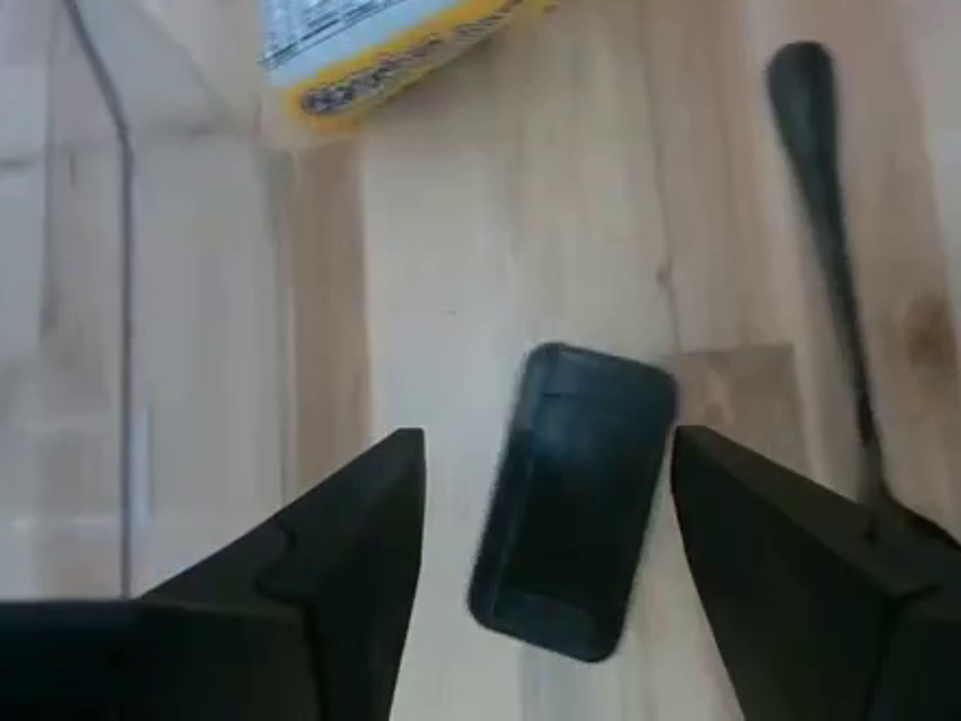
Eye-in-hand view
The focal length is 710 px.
Plotting raw top-origin pixel (x, y) centers on a standard y-up chart, which point sits nearer the chart's top, the small black block seen at (x=577, y=502) or the black spoon seen at (x=829, y=266)? the small black block
If the wrist camera were rolled a full turn about its viewing axis before the shot, which side of the black spoon seen at (x=829, y=266) would the small black block seen at (x=577, y=502) appear on, right or left? left
A gripper starting at the camera moves straight at a fixed speed. Which of the black spoon seen at (x=829, y=266) or the small black block seen at (x=577, y=502) takes less time to reach? the small black block
Rebuilding this photo as paper cutout layers, should the small black block seen at (x=577, y=502) be placed in front of the black spoon seen at (x=829, y=266)? yes
Suppose a coordinate system puts the small black block seen at (x=577, y=502) at a lower x than the black spoon seen at (x=829, y=266). Toward which image side, right or left, does x increase? right
